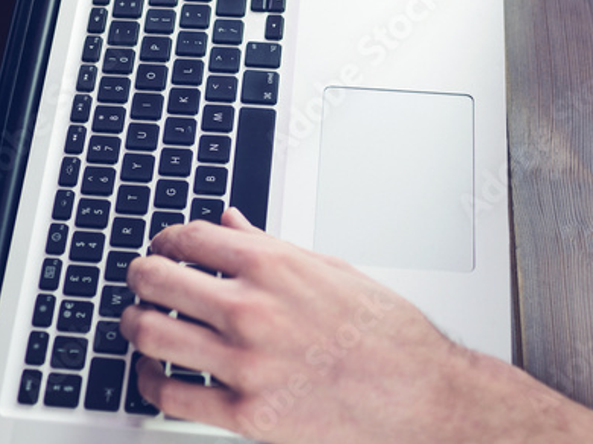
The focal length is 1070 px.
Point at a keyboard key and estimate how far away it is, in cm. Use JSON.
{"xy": [253, 164], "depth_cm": 60.7}
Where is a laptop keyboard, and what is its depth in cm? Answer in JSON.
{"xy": [149, 155], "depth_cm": 61.5}
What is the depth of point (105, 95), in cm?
63.3
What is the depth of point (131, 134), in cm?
62.2
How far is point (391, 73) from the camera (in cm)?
62.6
